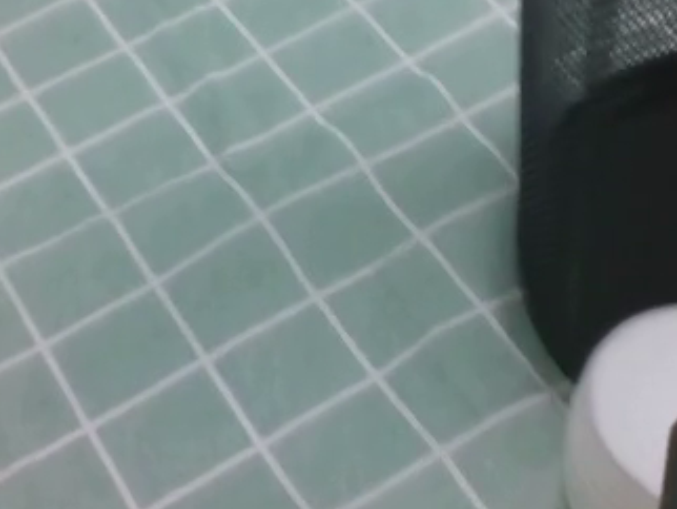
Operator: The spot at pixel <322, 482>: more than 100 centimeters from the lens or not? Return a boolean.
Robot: false
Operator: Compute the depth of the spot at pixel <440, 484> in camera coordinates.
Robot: 0.424 meters
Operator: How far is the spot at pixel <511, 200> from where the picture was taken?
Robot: 0.492 meters
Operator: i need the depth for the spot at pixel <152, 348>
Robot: 0.467 meters
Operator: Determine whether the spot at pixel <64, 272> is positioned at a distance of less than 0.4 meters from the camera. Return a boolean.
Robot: false
